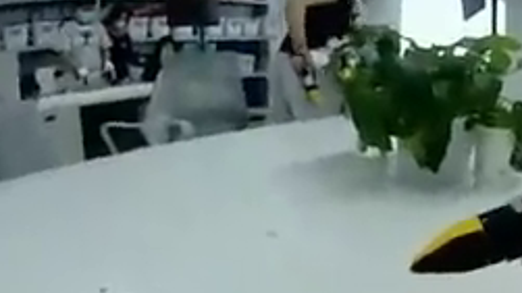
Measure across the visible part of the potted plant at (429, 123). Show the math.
Physical size ≈ 21.6 cm
Endpoints: (426, 169), (436, 44)
Size in the image = √((436 - 426)² + (169 - 44)²) = 125 px
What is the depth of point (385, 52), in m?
0.737
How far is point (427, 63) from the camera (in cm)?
67.9
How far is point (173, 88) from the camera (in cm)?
252.6
